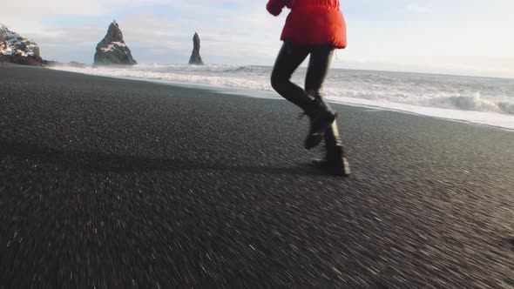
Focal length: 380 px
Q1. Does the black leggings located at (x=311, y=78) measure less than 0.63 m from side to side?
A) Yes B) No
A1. A)

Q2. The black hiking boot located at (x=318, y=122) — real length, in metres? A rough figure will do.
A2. 0.3 m

